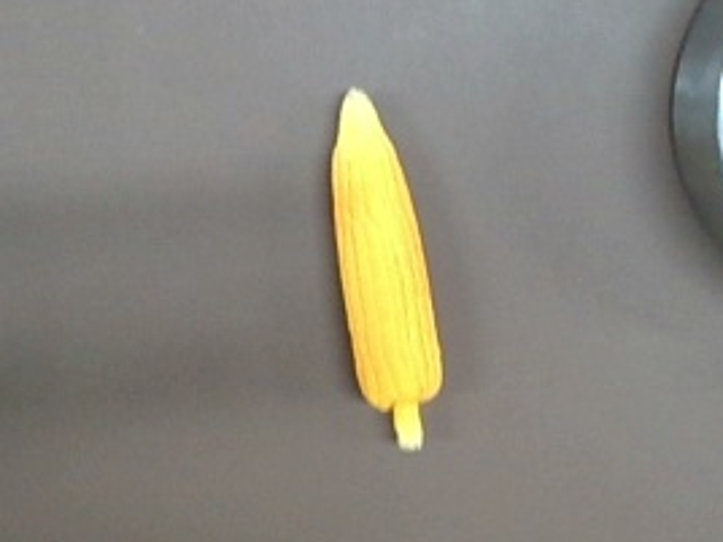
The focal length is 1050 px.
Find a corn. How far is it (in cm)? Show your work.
Pixel: (381, 254)
Opposite edges: (352, 90), (412, 449)
Apparent span = sqrt((412 - 352)^2 + (449 - 90)^2) = 364 px
Real span: about 20.9 cm
Depth = focal length * real span / apparent span = 1050 * 20.9 / 364 = 60.3 cm
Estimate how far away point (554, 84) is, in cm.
59.4
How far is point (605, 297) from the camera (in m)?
0.617
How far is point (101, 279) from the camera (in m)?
0.621
